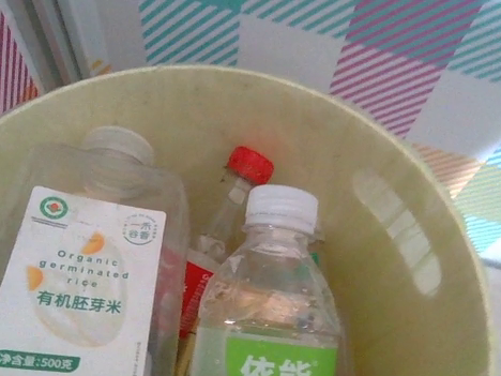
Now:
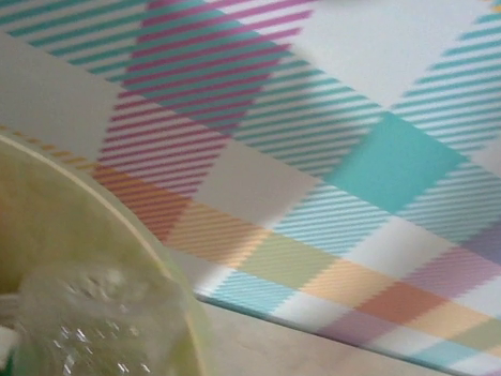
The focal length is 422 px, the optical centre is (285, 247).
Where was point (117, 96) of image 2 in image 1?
[340, 51]
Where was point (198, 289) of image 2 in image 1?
hidden
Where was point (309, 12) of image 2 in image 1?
out of view
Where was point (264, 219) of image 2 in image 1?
[477, 150]
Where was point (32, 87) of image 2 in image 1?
[273, 59]
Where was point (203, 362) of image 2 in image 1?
[467, 243]
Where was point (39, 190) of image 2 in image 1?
[313, 122]
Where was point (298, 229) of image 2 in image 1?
out of view
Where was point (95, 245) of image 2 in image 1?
[358, 162]
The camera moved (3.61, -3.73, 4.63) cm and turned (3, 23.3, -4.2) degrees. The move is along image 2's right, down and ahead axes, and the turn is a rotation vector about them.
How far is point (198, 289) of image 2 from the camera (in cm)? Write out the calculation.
In image 1: hidden, so can't triangulate
Estimated depth ≈ 53.3 cm
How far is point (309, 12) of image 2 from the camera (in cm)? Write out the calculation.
In image 1: out of view, so can't triangulate
Estimated depth ≈ 25.4 cm
